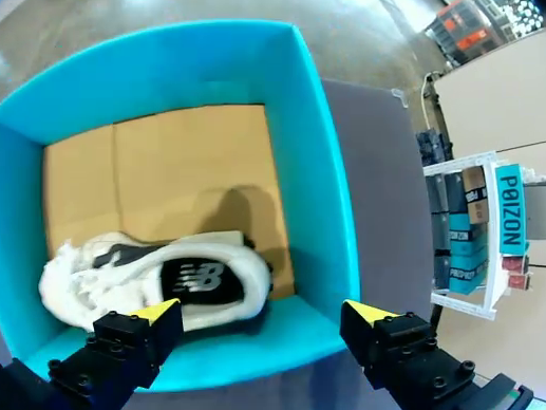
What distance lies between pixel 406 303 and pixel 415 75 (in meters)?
2.298

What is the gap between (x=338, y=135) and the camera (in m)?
0.330

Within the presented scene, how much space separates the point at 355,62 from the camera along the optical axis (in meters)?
1.380

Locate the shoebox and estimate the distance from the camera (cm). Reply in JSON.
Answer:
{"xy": [317, 154], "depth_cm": 18.1}

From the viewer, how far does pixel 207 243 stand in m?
0.180

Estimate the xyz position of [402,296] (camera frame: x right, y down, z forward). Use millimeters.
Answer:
(248, 166, 341)

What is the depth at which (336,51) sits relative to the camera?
4.415 feet

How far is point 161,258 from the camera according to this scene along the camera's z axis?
15.9 centimetres

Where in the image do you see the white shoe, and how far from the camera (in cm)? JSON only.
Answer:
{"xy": [174, 281], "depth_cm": 19.9}

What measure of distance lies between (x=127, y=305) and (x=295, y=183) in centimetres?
20.1

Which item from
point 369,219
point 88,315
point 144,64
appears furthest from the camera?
point 369,219

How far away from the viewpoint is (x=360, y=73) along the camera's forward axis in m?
1.376

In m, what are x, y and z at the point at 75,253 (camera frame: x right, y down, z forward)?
(-0.201, 0.044, 0.156)

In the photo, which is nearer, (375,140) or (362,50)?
(375,140)

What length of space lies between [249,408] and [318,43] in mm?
1905

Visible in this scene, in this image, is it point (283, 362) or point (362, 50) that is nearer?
point (283, 362)

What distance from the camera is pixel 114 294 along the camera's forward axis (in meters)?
0.143

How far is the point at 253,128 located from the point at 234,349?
0.260 metres

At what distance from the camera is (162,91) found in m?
0.213
